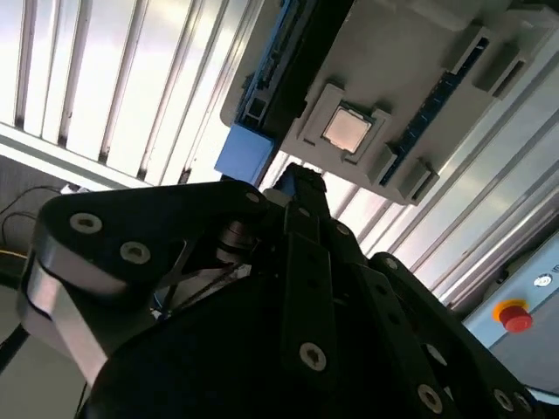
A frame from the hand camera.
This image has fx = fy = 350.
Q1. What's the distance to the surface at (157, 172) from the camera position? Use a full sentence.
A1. The camera is separated from the surface at (157, 172) by 35.0 cm.

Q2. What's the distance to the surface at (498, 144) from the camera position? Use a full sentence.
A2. The camera is separated from the surface at (498, 144) by 32.3 cm.

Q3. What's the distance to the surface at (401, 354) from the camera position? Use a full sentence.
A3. The camera is separated from the surface at (401, 354) by 7.3 cm.

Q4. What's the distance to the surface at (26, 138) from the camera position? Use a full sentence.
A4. The camera is separated from the surface at (26, 138) by 33.2 cm.

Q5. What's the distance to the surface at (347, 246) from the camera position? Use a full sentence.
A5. The camera is separated from the surface at (347, 246) by 11.6 cm.

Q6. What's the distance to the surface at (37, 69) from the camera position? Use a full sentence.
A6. The camera is separated from the surface at (37, 69) by 30.0 cm.

